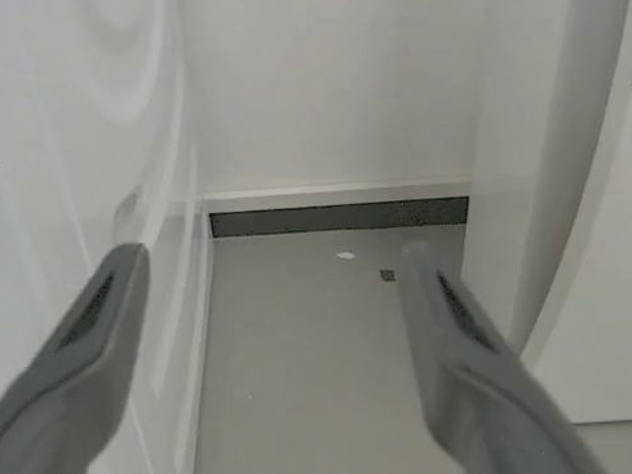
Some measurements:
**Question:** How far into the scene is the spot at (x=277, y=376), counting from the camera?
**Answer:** 68.9 cm

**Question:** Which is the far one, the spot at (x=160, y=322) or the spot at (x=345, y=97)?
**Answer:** the spot at (x=345, y=97)

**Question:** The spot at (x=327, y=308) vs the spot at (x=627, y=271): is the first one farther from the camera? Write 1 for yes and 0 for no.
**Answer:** 1

